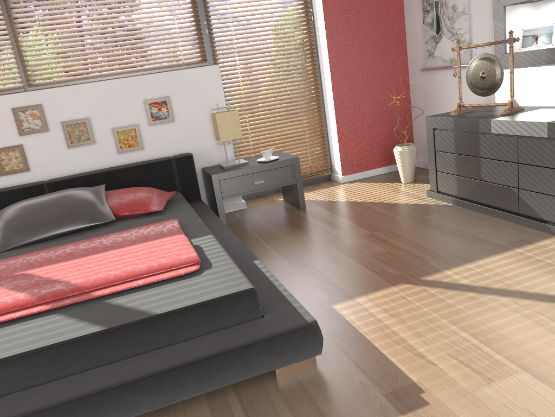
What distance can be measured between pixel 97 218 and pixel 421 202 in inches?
89.0

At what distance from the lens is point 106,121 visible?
364 centimetres

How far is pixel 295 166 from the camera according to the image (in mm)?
3735

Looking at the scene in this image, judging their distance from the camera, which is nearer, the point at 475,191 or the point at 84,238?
the point at 84,238

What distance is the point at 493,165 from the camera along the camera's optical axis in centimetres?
296

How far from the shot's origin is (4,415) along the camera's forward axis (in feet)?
4.81

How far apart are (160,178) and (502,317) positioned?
2.60 metres

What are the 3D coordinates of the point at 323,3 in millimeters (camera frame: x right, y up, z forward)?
(395, 1745, 4100)

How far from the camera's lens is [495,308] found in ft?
6.53

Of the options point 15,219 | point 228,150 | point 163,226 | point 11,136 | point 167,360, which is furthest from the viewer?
point 228,150

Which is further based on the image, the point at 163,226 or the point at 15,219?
the point at 15,219

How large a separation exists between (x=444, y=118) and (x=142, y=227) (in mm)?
2119

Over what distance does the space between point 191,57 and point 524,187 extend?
2.73 m

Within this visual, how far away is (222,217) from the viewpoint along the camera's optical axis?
3.63 meters

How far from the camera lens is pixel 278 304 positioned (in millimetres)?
1896

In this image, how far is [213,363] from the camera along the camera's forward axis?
162 centimetres

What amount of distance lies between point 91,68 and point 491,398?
3.61 meters

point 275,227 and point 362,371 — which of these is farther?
point 275,227

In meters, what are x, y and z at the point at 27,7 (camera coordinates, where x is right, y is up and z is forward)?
(-1.88, 1.50, 3.61)

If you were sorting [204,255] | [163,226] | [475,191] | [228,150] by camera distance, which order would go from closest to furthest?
[204,255], [163,226], [475,191], [228,150]

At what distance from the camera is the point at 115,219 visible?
2999 mm

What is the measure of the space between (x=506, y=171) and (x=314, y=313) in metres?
1.55

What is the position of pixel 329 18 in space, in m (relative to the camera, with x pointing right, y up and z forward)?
(0.45, 1.63, 4.14)
